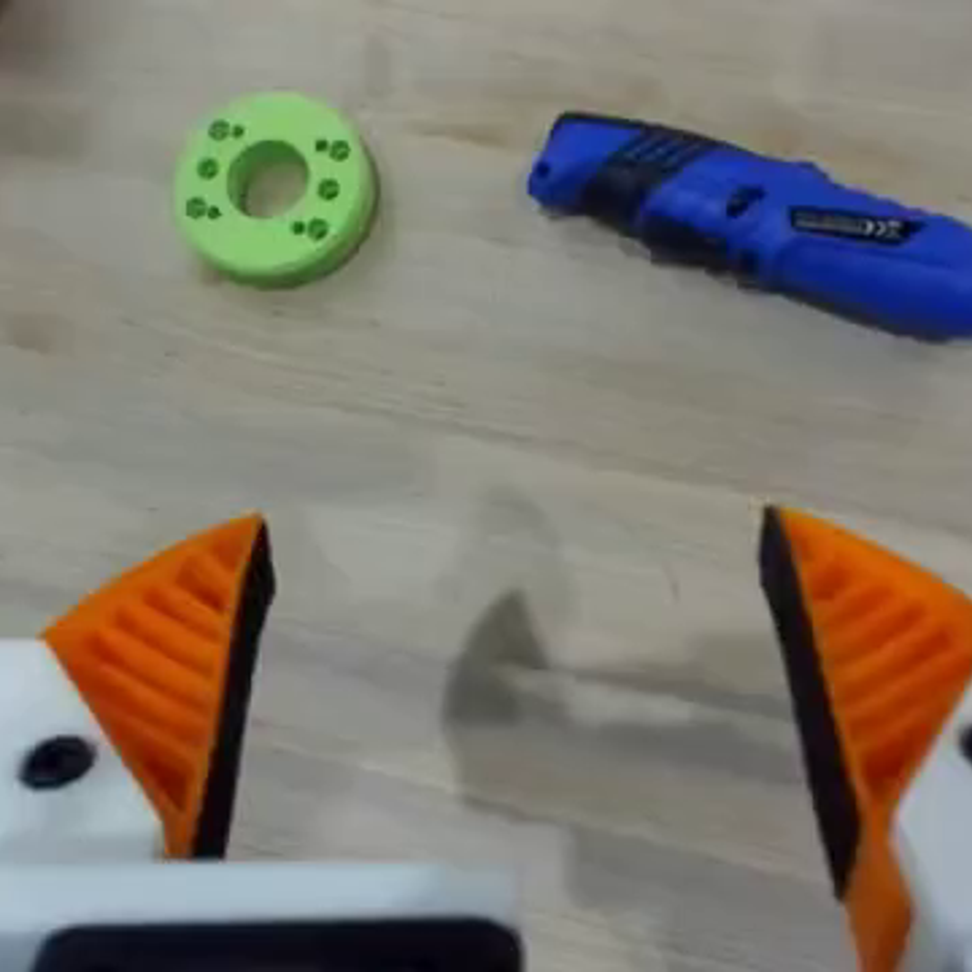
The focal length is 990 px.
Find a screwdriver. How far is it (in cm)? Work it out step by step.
Location: (743, 214)
Edges: (782, 291), (820, 170)
Size in the image = √((820 - 782)² + (291 - 170)²) = 127 px
Real size ≈ 5.0 cm
Distance = focal length · real size / size in the image = 990 · 5.0 / 127 = 39.0 cm
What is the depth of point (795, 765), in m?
0.396
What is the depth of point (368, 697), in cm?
41.8
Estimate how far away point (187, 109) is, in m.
0.475
